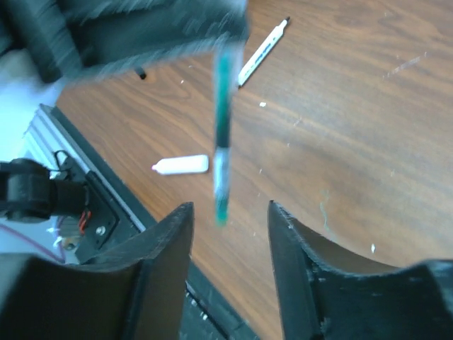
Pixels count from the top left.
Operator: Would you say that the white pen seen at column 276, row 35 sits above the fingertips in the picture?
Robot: yes
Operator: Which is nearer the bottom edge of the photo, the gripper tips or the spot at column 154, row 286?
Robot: the spot at column 154, row 286
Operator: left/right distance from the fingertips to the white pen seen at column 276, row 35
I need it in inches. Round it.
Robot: right: 2 in
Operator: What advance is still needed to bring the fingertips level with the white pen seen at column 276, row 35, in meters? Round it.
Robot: 0.29 m
